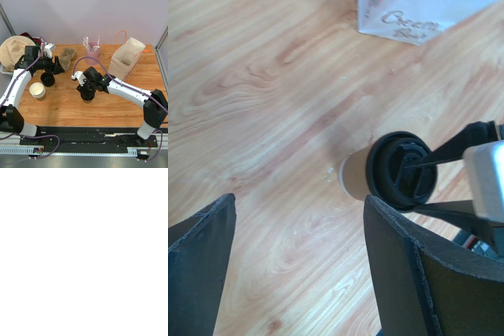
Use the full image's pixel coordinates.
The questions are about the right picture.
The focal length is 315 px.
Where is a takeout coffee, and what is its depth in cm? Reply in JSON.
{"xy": [353, 182], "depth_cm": 37.4}
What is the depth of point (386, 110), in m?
0.451
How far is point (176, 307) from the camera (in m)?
0.079
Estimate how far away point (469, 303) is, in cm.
5.6
